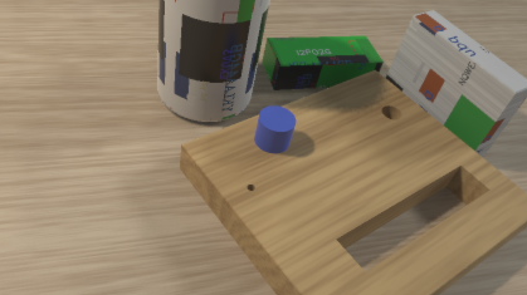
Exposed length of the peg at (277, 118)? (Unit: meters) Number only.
0.018
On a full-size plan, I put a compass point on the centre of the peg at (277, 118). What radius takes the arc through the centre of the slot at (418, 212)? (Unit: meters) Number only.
0.095
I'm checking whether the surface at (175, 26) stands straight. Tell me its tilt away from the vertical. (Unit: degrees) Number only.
0
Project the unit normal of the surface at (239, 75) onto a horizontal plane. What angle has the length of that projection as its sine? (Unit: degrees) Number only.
90
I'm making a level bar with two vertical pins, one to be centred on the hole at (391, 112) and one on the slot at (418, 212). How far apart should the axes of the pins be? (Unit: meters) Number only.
0.084
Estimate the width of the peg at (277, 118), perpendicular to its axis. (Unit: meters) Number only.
0.022
